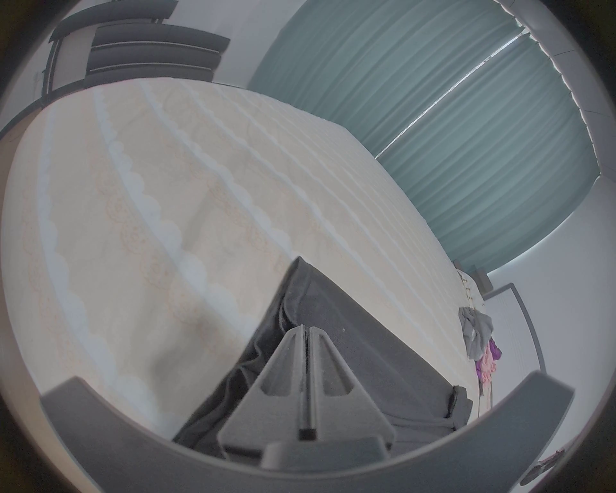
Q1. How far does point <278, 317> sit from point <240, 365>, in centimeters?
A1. They're about 4.3 cm apart.

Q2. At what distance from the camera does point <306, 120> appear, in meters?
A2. 0.488 m, roughly.

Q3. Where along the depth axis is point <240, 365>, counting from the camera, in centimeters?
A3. Estimated at 8.4 cm.

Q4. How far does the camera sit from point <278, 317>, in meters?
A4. Estimated at 0.117 m.

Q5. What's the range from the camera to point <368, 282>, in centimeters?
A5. That's 20.7 cm.

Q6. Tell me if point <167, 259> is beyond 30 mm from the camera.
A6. yes

